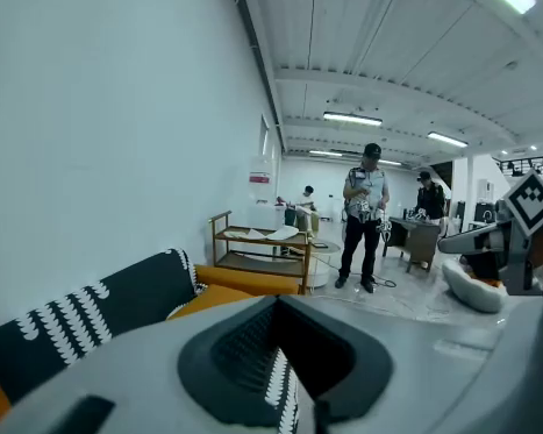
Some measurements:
- range to pixel (263, 64) (meters): 1.95
- estimated 3D distance, pixel (415, 263) to pixel (329, 173) (meters): 2.71
- depth at pixel (299, 173) (meters): 4.22
- pixel (185, 73) z distance from camera (meters): 0.71
